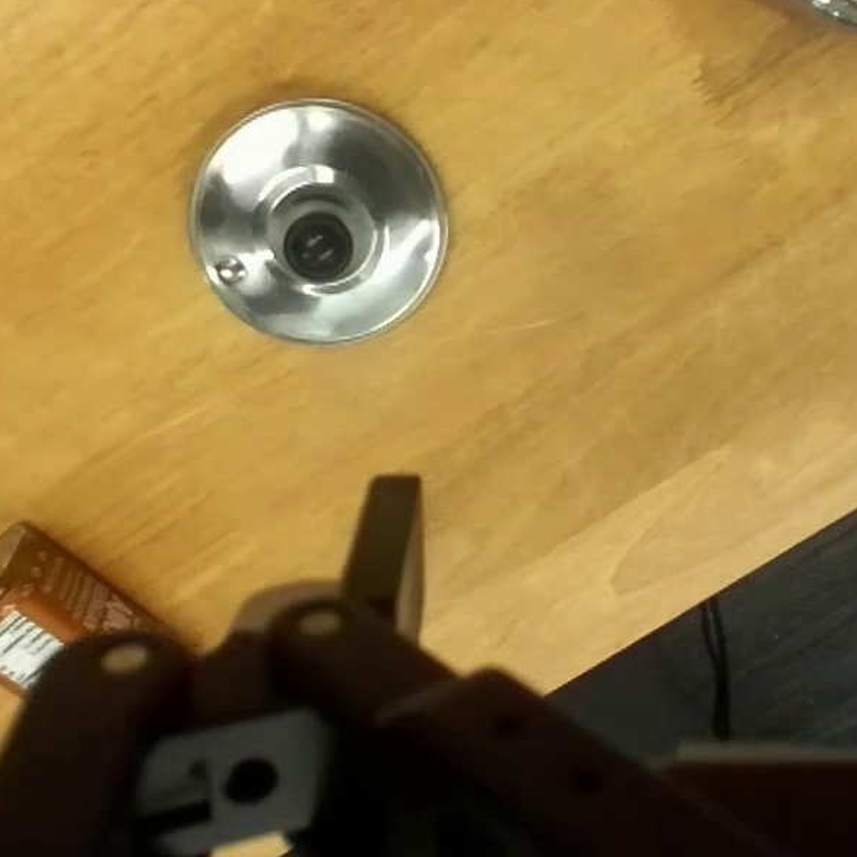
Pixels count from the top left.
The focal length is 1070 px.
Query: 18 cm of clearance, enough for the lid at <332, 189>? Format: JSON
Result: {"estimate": true}
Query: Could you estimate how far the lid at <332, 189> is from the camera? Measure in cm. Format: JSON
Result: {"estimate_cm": 39.1}
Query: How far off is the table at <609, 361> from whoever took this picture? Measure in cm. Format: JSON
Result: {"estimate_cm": 45.6}
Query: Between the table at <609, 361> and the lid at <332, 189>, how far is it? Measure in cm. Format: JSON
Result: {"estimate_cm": 13.9}
